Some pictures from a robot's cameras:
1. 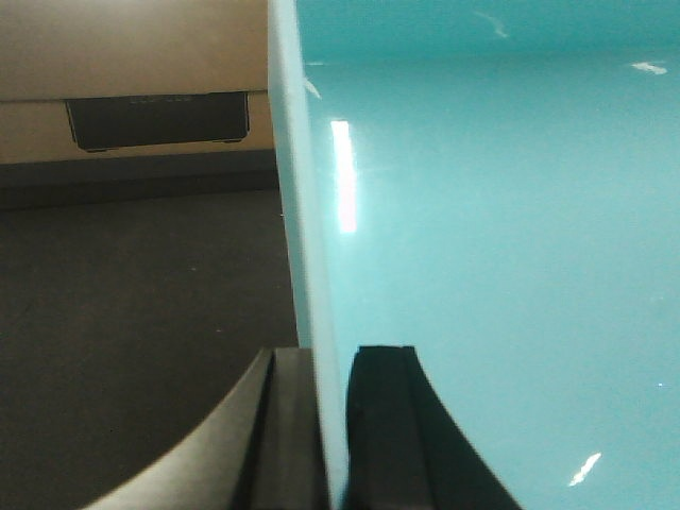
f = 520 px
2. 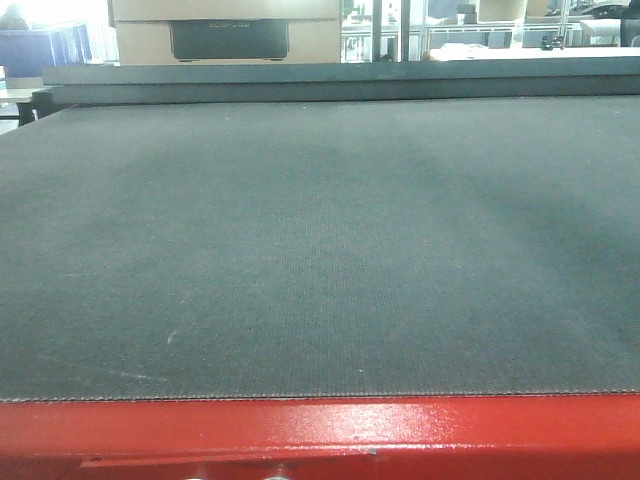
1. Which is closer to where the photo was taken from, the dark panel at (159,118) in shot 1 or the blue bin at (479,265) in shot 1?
The blue bin.
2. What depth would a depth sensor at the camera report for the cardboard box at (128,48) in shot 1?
69.5 centimetres.
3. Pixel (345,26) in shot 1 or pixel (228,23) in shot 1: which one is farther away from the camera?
Pixel (228,23) in shot 1.
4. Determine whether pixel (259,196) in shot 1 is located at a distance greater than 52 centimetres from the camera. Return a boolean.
True
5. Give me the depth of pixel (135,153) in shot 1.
76.7 centimetres.
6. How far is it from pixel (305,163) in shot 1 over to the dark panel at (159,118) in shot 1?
69.1 centimetres.
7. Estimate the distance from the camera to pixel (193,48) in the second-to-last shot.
71.7 centimetres.
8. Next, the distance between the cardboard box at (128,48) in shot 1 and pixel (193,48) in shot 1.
8.4 centimetres.
